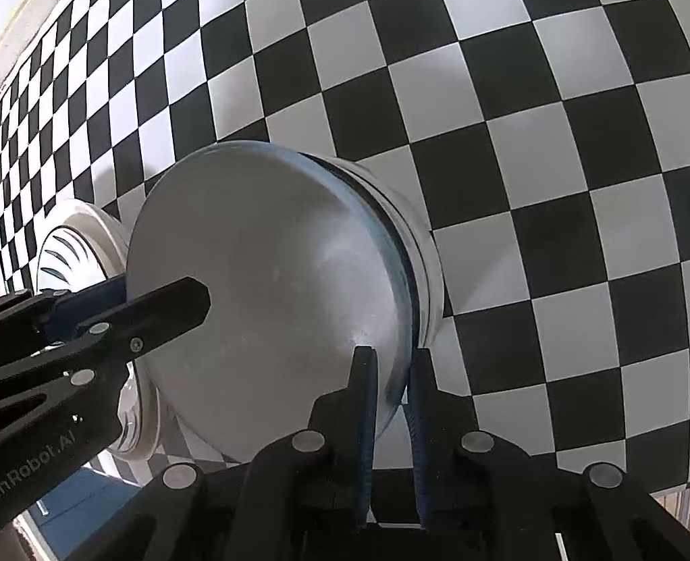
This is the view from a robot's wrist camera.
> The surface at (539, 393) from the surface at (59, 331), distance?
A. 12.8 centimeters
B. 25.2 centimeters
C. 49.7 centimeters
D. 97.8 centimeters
B
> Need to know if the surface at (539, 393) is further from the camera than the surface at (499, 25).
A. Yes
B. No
A
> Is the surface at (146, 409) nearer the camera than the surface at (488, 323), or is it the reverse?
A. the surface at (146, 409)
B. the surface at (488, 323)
B
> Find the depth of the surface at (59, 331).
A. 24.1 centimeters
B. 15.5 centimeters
B
